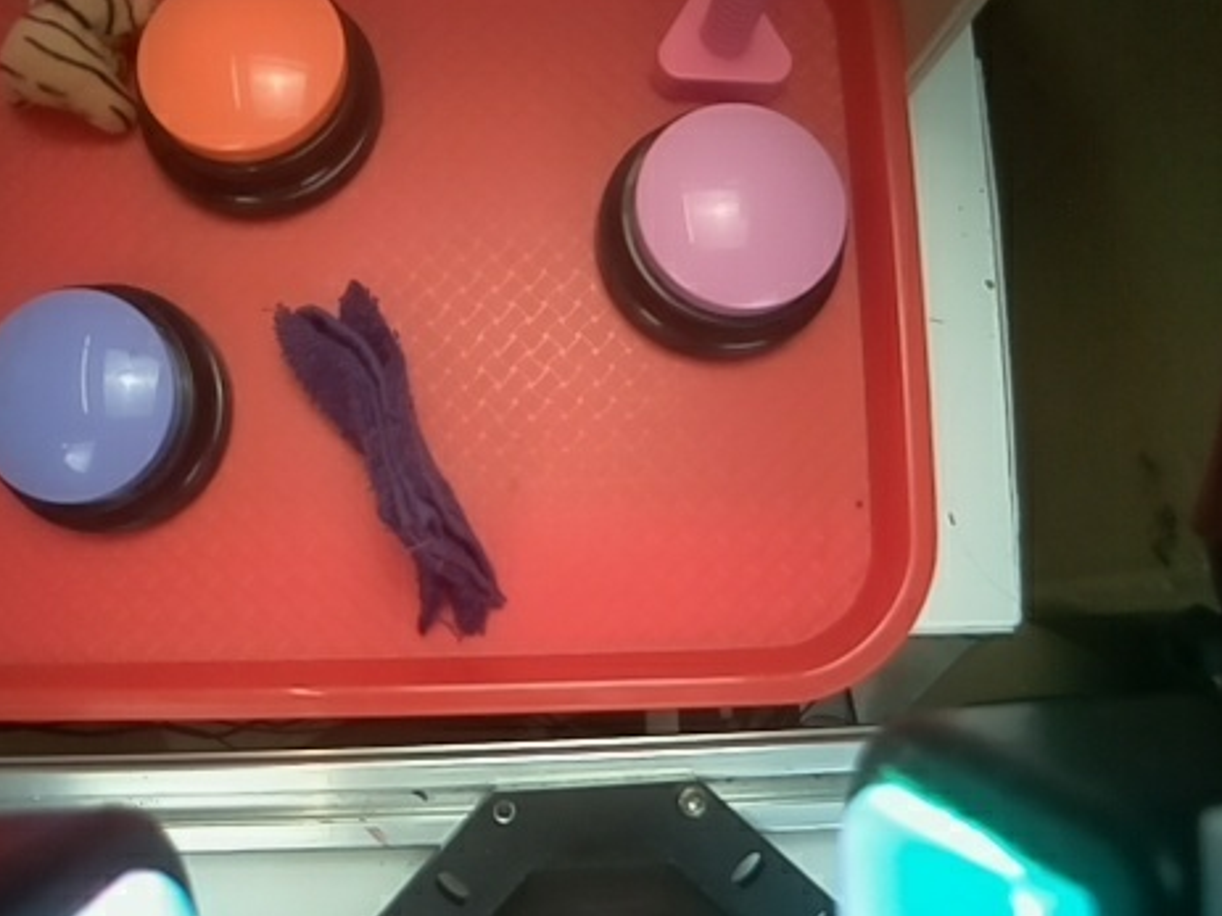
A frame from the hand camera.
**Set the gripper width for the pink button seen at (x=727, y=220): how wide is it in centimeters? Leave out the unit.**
6.8

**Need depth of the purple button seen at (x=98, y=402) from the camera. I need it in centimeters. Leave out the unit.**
26.3

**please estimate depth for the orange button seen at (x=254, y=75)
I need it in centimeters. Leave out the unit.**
25.9

